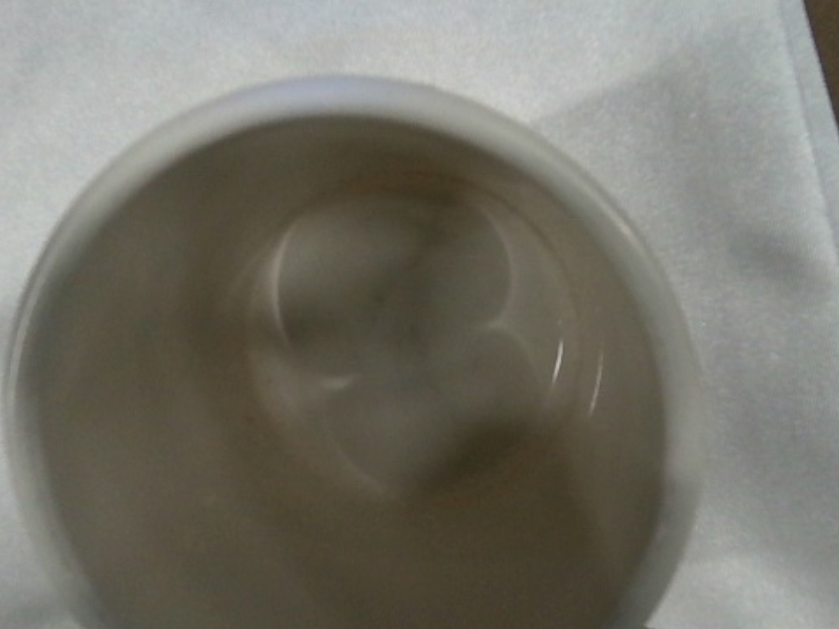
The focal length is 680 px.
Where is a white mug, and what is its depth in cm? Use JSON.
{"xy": [352, 397], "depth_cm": 16.6}
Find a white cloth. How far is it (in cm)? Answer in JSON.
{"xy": [37, 37], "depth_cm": 16.8}
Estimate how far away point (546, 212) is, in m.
0.15
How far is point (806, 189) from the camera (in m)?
0.15
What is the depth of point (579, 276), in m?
0.15
